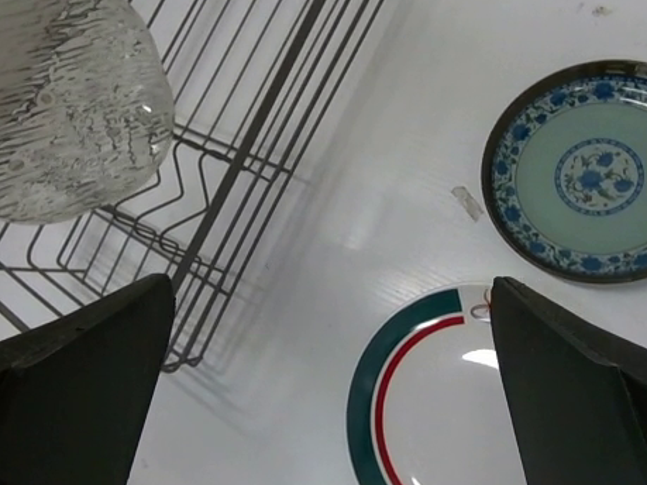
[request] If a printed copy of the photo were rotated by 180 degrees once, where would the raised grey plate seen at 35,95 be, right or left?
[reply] right
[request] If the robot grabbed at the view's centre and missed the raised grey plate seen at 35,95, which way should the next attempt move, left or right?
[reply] left
